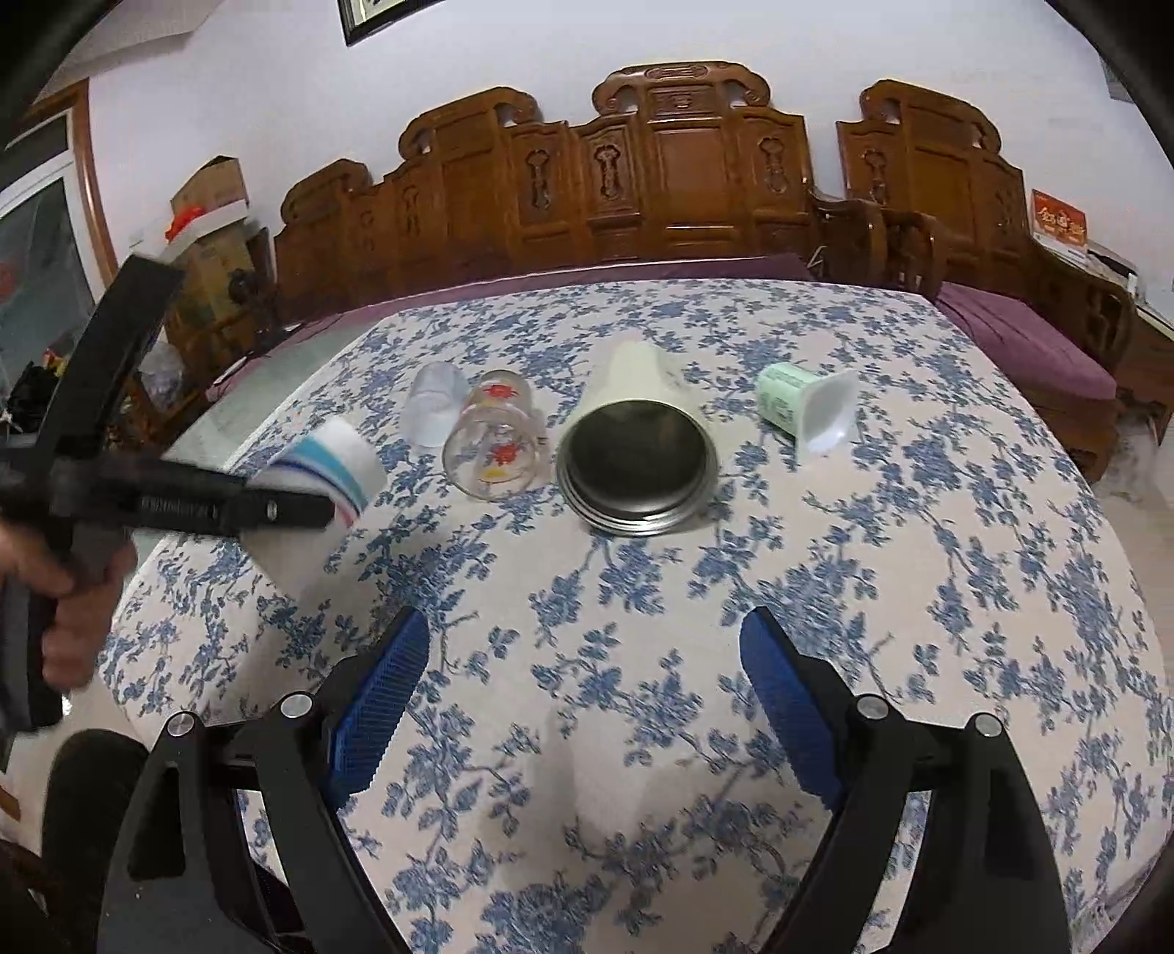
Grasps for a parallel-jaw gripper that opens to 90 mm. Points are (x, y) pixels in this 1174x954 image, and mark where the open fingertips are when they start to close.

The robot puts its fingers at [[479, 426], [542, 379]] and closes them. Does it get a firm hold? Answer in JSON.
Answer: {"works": false, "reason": "finger_hits_object"}

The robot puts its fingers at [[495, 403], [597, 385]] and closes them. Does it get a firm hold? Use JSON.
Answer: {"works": false, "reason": "finger_hits_object"}

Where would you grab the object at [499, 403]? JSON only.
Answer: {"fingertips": [[438, 448], [542, 416]]}

